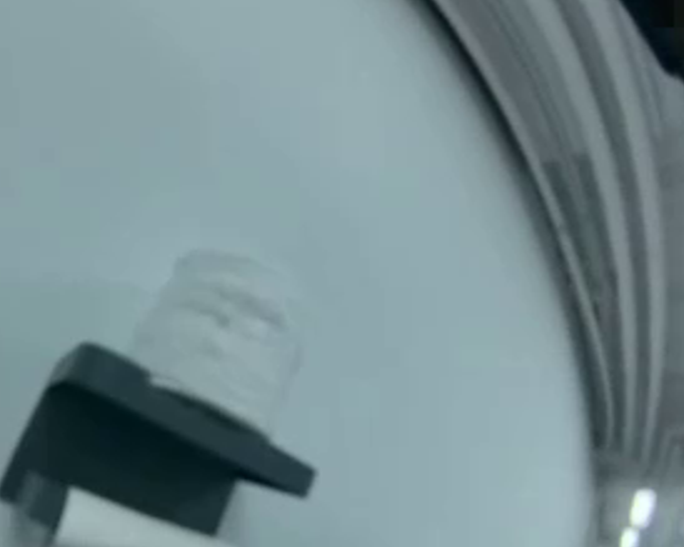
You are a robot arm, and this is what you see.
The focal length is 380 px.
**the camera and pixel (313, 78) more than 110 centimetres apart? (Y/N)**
N

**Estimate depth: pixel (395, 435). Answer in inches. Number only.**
18.4

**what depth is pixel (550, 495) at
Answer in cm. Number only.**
124.2

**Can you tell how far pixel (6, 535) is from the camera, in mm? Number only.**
130

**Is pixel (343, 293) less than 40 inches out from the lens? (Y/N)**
Y

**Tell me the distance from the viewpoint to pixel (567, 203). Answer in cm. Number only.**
170.9

